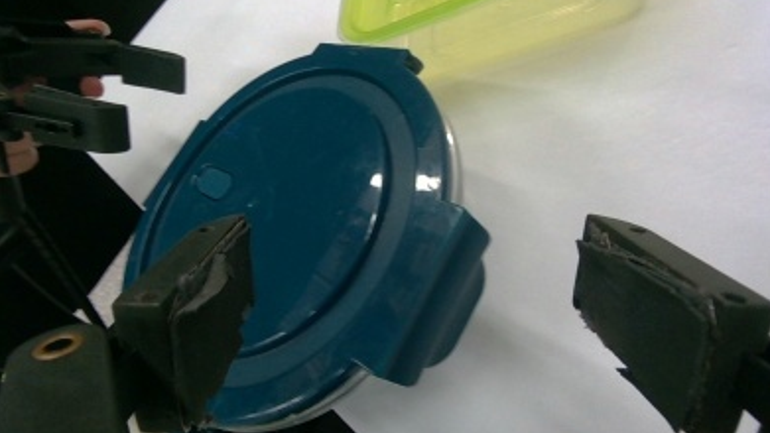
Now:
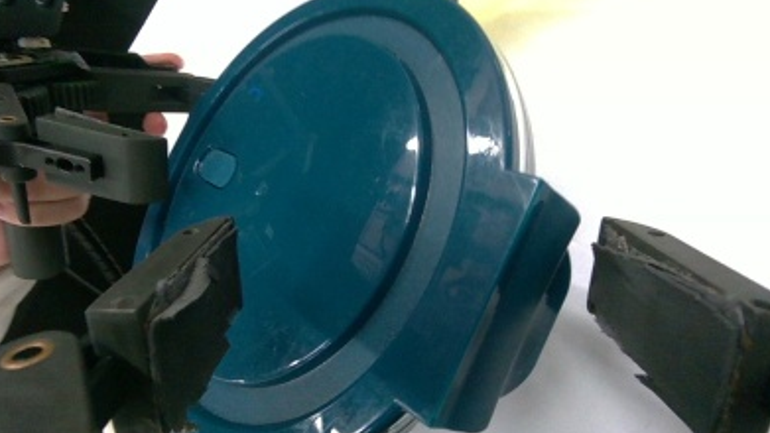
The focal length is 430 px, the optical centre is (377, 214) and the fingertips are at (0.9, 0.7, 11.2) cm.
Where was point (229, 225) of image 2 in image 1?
[242, 223]
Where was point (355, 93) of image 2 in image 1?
[336, 135]
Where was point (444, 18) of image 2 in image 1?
[407, 88]
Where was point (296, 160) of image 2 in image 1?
[283, 182]
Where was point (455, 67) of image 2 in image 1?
[413, 125]
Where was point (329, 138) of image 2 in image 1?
[313, 168]
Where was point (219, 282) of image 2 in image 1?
[234, 279]
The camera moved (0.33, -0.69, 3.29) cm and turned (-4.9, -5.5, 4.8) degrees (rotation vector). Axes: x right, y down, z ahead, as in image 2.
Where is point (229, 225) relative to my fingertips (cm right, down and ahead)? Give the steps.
In image 1: (242, 223)
Lens distortion: small
With the camera's turn undone = (242, 223) rotated by (4.9, 5.5, -4.8) degrees = (286, 196)
Parallax in x = 286 - 229 = 57 px
Pixels from centre = 286 - 377 = -91 px
Depth = (focal length * move right - pixels from centre * move ahead) / parallax = (430 * 0.33 - (-91) * 3.29) / 57 = (141.9 - (-299.39)) / 57 = 441.29 / 57 = 7.7 cm
Right of the camera = (x - centre x) * depth / focal length = (229 - 377) * 7.7 / 430 = -2.7 cm
Down from the camera = (y - centre y) * depth / focal length = (225 - 214) * 7.7 / 430 = 0.2 cm
From the fingertips = (right, down, depth) - fingertips = (-2.7, 0.2, 7.7) - (0.9, 0.7, 11.2) = (-3.6, -0.5, -3.5) cm
Between the fingers? maybe
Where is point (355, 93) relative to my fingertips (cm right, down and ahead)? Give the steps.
In image 1: (336, 135)
Lens distortion: small
With the camera's turn undone = (336, 135) rotated by (4.9, 5.5, -4.8) degrees = (369, 99)
Parallax in x = 369 - 355 = 14 px
Pixels from centre = 369 - 377 = -8 px
Depth = (focal length * move right - pixels from centre * move ahead) / parallax = (430 * 0.33 - (-8) * 3.29) / 14 = (141.9 - (-26.32)) / 14 = 168.22 / 14 = 12.0 cm
Right of the camera = (x - centre x) * depth / focal length = (355 - 377) * 12.0 / 430 = -0.6 cm
Down from the camera = (y - centre y) * depth / focal length = (93 - 214) * 12.0 / 430 = -3.4 cm
From the fingertips = (right, down, depth) - fingertips = (-0.6, -3.4, 12.0) - (0.9, 0.7, 11.2) = (-1.5, -4.1, 0.8) cm
Between the fingers? no
